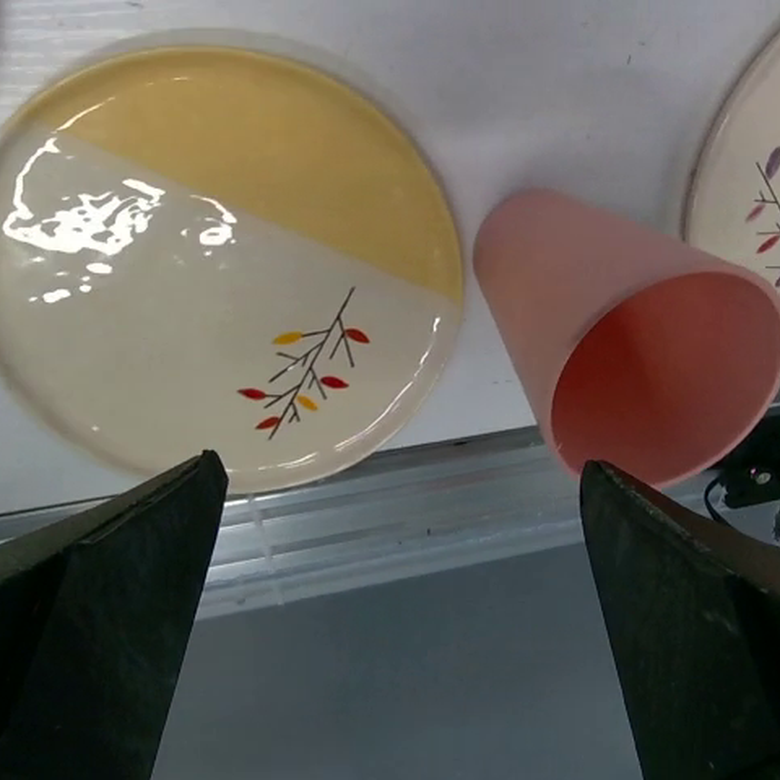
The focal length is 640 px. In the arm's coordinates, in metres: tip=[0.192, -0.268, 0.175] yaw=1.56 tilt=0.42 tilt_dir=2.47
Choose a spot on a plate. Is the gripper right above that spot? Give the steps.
Plate: at (212, 247)
Going straight down, the gripper lands at: (320, 249)
Offset right in the image ≈ -0.046 m
Offset up in the image ≈ 0.004 m
Image right, in the arm's axes = (cos(yaw), sin(yaw)) = (cos(1.56), sin(1.56)) = (0.011, 1.000)
Image up, in the arm's axes = (-sin(yaw), cos(yaw)) = (-1.000, 0.011)
Move = offset right * image right + offset up * image up = -0.046 * (0.011, 1.000) + 0.004 * (-1.000, 0.011) = (-0.005, -0.046) m
New position = tip + move = (0.192, -0.268) + (-0.005, -0.046) = (0.187, -0.314) m
Distance to move = sqrt((-0.005)^2 + (-0.046)^2) = 0.046 m
Lined up (within 0.02 m)? 0.046 >= 0.02, so no
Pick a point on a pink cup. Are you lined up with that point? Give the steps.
Pink cup: at (645, 342)
Going straight down, the gripper lands at: (320, 249)
Offset right in the image ≈ 0.124 m
Offset up in the image ≈ -0.027 m
Image right, in the arm's axes = (cos(yaw), sin(yaw)) = (cos(1.56), sin(1.56)) = (0.011, 1.000)
Image up, in the arm's axes = (-sin(yaw), cos(yaw)) = (-1.000, 0.011)
Move = offset right * image right + offset up * image up = 0.124 * (0.011, 1.000) + (-0.027) * (-1.000, 0.011) = (0.028, 0.124) m
New position = tip + move = (0.192, -0.268) + (0.028, 0.124) = (0.220, -0.144) m
Distance to move = sqrt(0.028^2 + 0.124^2) = 0.127 m
Lined up (within 0.02 m)? 0.127 >= 0.02, so no
